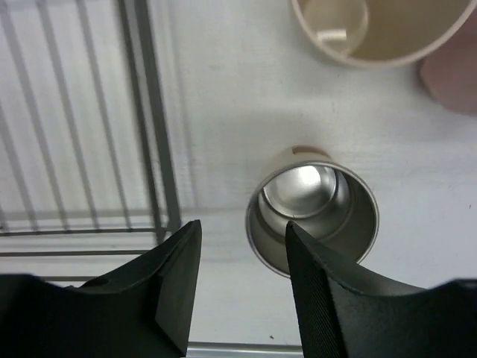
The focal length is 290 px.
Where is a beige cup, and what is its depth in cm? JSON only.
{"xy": [360, 33], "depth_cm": 21.0}
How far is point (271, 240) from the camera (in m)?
0.207
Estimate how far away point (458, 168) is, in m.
0.235
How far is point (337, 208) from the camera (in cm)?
23.2
